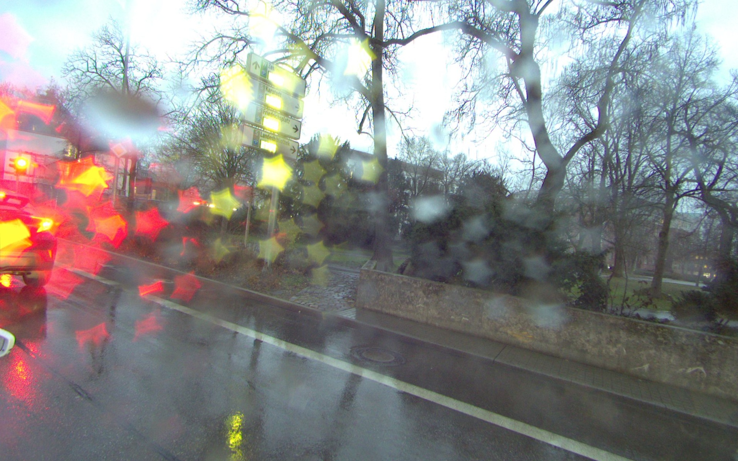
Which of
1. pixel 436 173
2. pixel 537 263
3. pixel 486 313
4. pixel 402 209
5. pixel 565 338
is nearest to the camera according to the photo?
pixel 565 338

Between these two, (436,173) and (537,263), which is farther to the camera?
(436,173)

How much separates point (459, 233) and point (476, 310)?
1.97 meters

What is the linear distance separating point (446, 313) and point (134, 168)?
17.0 meters

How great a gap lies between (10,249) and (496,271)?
7.98 meters

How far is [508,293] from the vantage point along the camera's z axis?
7.47m

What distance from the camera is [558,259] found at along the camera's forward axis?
298 inches

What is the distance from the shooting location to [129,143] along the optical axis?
14.1 meters

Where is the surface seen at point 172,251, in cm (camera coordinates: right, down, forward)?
(-575, 31, 1099)

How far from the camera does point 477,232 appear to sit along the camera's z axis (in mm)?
8043

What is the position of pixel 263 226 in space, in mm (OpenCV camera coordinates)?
(-8742, -1124, 30935)

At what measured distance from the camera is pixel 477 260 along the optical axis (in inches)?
305

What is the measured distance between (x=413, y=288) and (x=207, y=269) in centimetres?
582

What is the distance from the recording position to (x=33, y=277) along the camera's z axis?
600 centimetres

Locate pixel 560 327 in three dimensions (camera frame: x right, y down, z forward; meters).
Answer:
(2.96, 1.31, 5.92)

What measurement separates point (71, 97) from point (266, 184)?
17.8m

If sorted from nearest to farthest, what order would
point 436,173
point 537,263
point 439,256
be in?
point 537,263, point 439,256, point 436,173

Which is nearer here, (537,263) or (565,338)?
(565,338)

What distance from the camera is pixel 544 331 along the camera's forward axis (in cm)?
603

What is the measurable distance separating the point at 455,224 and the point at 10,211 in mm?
7544

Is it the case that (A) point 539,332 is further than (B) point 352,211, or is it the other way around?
(B) point 352,211

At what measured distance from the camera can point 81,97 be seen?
12.9 m

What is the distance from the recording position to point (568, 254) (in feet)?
24.8
